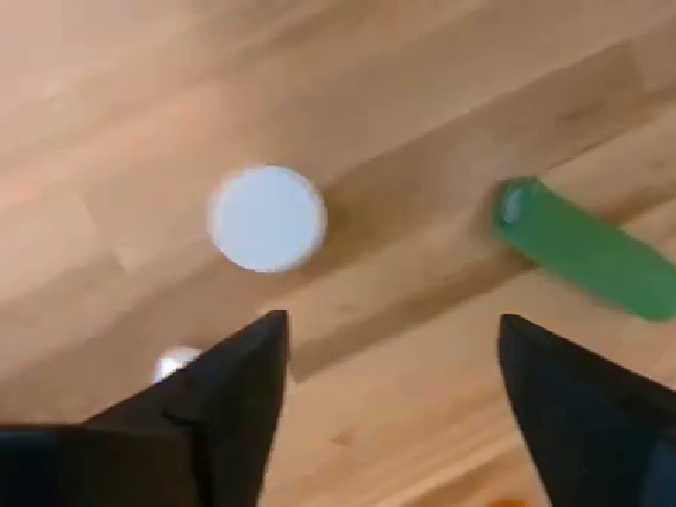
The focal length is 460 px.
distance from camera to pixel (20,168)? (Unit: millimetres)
About 217 mm.
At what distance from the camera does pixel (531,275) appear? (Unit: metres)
About 0.24 m.
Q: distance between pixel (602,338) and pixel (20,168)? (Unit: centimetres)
About 31 cm.
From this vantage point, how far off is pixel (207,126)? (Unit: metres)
About 0.22 m.
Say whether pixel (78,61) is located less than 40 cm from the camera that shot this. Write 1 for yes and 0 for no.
1
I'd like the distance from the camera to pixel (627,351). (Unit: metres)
About 0.24 m.
